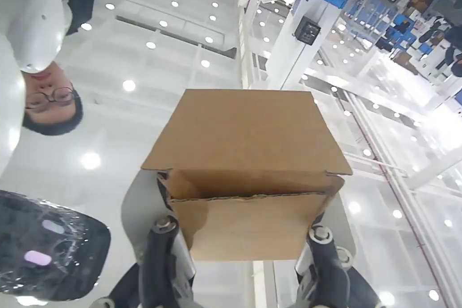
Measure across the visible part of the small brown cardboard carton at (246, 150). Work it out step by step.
True span: about 10.4 cm
Endpoints: (246, 90), (246, 260)
Span in pixels = 260 - 90 = 170 px
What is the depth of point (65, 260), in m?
0.326
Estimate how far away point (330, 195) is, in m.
0.093
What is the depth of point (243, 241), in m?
0.118
